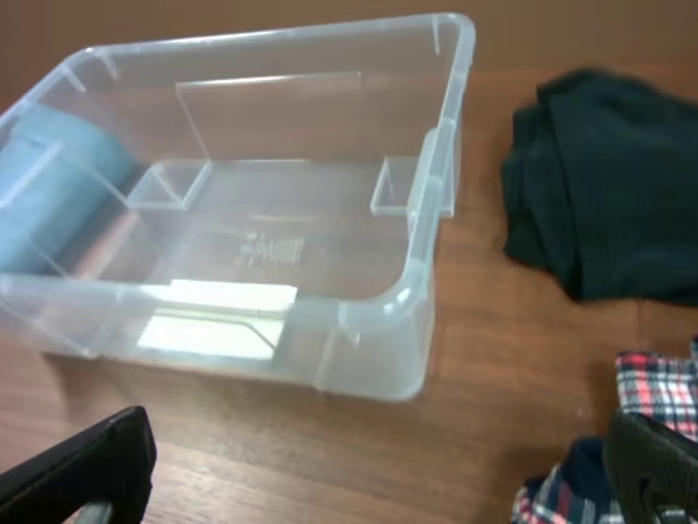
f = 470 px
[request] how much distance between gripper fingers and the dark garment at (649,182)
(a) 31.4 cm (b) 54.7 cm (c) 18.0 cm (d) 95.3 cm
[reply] a
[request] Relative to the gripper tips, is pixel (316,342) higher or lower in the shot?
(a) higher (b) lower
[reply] a
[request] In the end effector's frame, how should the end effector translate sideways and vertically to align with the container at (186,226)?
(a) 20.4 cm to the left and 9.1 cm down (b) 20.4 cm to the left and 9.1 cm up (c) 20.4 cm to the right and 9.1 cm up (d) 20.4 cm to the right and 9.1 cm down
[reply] a
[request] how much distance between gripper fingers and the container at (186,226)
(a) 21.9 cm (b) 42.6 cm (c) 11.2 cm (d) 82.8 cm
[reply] b
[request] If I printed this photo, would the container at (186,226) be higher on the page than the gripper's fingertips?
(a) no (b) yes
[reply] b
